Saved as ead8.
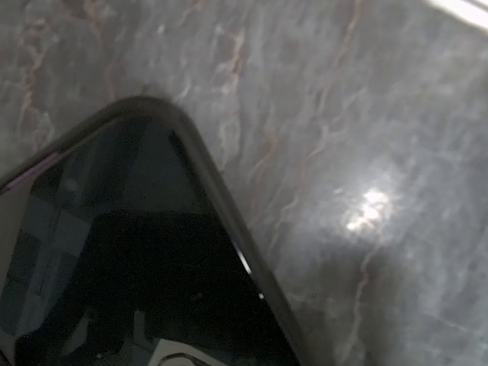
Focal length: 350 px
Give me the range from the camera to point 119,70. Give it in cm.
8.1 centimeters

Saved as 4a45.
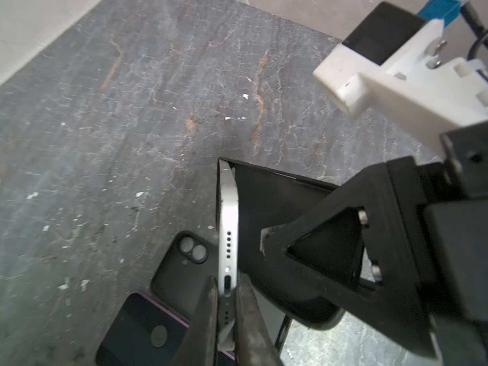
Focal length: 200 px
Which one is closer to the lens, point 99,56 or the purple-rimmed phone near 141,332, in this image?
the purple-rimmed phone near 141,332

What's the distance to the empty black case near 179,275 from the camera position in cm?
23.6 centimeters

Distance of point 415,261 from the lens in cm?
8.2 centimeters

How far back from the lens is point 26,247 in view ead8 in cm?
8.4 centimeters

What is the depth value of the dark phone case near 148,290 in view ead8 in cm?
8.6 centimeters

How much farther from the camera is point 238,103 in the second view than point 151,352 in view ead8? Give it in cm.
22.6 centimeters

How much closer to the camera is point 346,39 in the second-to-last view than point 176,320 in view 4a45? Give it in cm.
13.3 centimeters

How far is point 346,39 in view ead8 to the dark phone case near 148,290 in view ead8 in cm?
7.2 centimeters

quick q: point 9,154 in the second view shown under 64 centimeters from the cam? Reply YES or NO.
YES

